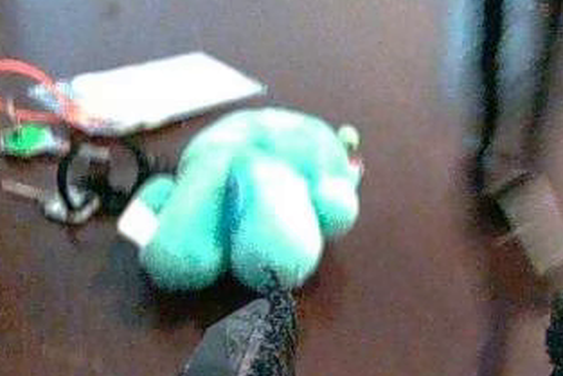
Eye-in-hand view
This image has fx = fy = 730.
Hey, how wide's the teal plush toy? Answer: 8.7 centimeters
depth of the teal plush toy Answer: 25.5 centimeters
